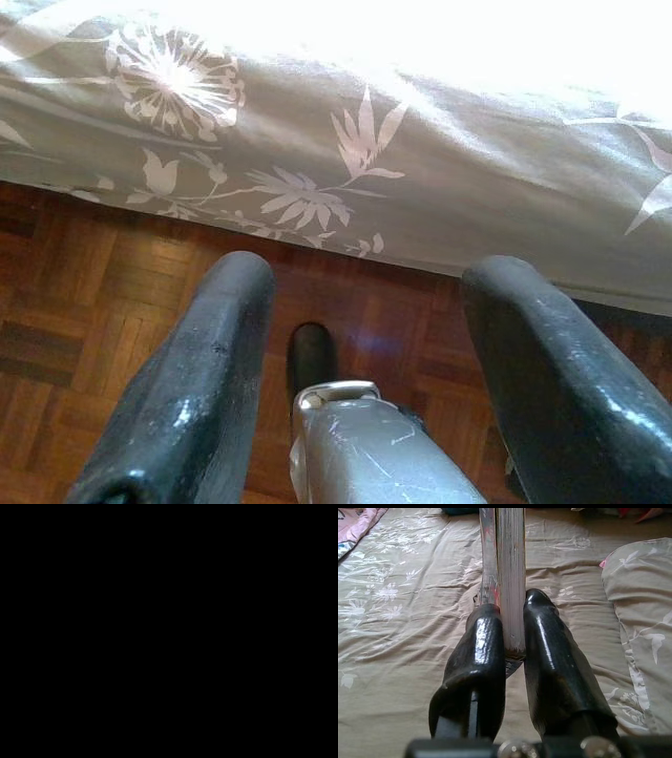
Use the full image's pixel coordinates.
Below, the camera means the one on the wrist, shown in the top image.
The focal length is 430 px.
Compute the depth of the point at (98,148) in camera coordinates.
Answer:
12 in.
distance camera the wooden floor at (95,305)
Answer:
25 in.
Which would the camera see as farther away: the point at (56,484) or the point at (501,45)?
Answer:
The point at (56,484).
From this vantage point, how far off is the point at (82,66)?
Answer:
10 in.
